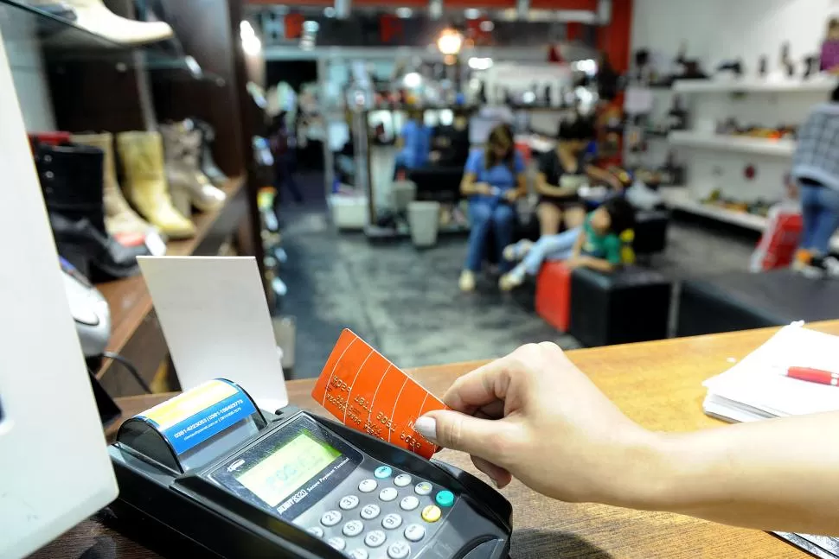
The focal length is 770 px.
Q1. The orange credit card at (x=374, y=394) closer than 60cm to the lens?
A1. Yes.

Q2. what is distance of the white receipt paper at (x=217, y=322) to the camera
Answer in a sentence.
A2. It's roughly 41.6cm from the lens.

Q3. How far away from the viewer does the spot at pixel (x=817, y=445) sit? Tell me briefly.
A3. Maybe 32.6cm.

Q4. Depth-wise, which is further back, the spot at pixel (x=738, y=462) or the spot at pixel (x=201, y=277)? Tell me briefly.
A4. Farther: the spot at pixel (x=201, y=277)

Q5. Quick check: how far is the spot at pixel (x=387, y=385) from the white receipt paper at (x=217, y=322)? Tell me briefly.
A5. Best guess: 10.2cm.

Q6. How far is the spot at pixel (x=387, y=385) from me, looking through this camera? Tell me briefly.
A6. Close to 38.8cm.

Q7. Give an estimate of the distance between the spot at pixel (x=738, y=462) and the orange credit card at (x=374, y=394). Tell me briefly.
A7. Estimated: 17.2cm.

